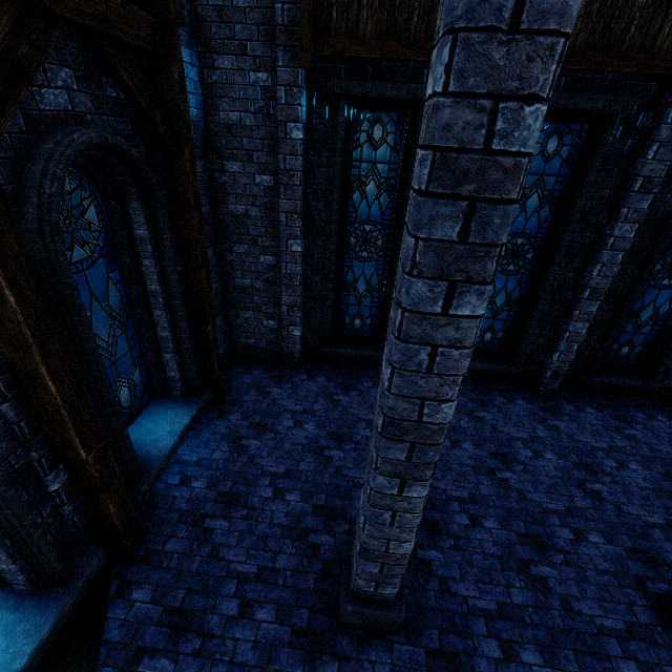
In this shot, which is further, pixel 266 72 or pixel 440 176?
pixel 266 72

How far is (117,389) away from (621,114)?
878 cm

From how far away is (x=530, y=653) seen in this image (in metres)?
3.75

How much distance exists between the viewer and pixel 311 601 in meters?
4.04

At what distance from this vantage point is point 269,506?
5039 mm

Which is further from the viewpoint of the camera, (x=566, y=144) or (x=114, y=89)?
(x=566, y=144)

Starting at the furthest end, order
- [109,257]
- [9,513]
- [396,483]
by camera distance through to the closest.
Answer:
[109,257], [9,513], [396,483]

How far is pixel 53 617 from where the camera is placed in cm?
328

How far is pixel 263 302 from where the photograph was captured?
744 cm

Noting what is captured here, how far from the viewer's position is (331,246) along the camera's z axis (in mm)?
6738

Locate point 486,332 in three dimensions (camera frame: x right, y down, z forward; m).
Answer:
(3.46, -0.08, 7.71)

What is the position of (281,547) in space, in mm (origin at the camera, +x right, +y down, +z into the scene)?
(-732, 2863, 4547)

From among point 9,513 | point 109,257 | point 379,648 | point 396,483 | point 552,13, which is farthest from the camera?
point 109,257

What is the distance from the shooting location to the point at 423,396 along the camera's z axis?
2.20m

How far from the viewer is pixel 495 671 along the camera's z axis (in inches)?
142

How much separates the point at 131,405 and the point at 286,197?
442 cm

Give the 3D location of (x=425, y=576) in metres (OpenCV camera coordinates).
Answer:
(1.16, 3.12, 4.35)

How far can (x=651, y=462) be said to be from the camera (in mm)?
6230

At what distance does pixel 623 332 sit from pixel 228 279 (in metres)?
8.69

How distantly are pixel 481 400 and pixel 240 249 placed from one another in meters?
6.12

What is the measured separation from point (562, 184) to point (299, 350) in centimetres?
611

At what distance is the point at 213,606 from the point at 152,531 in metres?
1.37

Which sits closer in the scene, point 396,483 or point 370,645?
point 396,483
